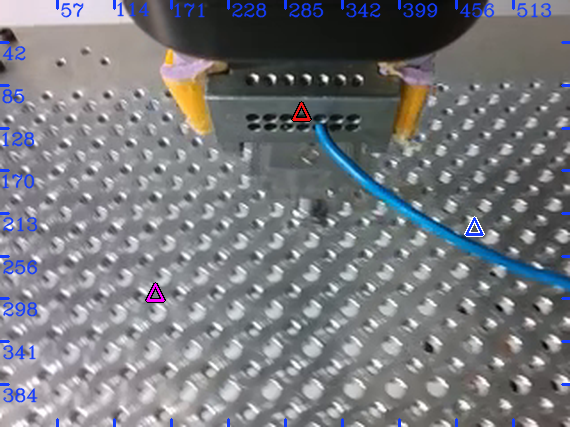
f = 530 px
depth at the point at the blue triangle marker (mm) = 300
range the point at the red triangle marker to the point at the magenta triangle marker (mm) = 197
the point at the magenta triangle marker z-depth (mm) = 288
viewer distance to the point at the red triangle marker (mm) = 116
